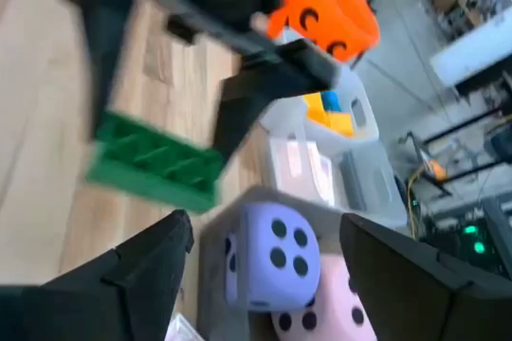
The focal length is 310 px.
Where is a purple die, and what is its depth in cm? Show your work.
Position in the image: (283, 257)
Edges: (279, 205), (285, 309)
Size in the image = √((285 - 279)² + (309 - 205)²) = 104 px
True size ≈ 8.5 cm
Depth = focal length × true size / size in the image = 310 × 8.5 / 104 = 25.3 cm
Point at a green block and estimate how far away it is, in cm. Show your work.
Position in the image: (148, 165)
Edges: (96, 145), (215, 180)
Size in the image = √((215 - 96)² + (180 - 145)²) = 124 px
True size ≈ 6.0 cm
Depth = focal length × true size / size in the image = 310 × 6.0 / 124 = 15.0 cm
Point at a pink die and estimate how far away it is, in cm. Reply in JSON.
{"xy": [332, 320], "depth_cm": 25.9}
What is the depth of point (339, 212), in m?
0.331
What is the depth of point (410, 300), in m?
0.070
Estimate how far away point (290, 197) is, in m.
0.290
